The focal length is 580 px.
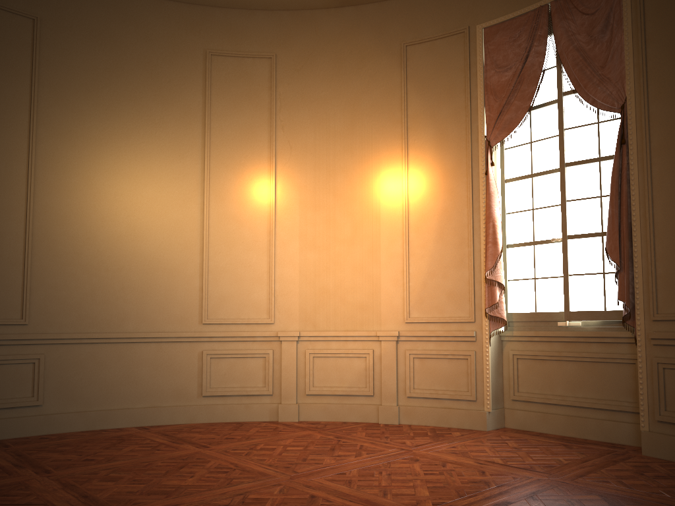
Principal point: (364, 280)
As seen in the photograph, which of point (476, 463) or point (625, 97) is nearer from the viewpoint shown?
point (476, 463)

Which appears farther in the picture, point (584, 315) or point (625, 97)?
point (584, 315)

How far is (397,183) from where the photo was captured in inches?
229

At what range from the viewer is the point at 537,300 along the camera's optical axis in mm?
5233

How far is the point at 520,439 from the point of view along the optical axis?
15.9ft

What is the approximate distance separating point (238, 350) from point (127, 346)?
40.8 inches

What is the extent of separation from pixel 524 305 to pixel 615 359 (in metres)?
0.94

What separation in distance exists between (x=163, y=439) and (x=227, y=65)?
3759 millimetres

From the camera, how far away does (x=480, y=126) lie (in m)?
5.44

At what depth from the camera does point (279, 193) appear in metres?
6.01

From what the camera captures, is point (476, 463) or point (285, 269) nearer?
point (476, 463)

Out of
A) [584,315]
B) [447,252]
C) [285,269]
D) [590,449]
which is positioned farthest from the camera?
[285,269]

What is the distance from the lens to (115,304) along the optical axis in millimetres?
5546

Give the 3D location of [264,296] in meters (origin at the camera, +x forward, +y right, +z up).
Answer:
(5.92, -1.01, -0.16)

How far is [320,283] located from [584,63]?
10.2 feet

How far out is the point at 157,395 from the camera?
18.5 feet

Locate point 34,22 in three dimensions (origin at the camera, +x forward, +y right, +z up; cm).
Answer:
(531, -300, 234)

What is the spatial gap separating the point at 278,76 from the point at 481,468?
4385 millimetres

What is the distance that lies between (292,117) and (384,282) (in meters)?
1.98

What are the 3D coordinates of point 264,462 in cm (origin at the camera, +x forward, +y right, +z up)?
(405, -70, -127)

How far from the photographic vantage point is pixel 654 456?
413 centimetres

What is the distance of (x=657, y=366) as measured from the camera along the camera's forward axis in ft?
13.6

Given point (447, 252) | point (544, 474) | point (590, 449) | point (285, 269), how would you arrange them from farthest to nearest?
1. point (285, 269)
2. point (447, 252)
3. point (590, 449)
4. point (544, 474)
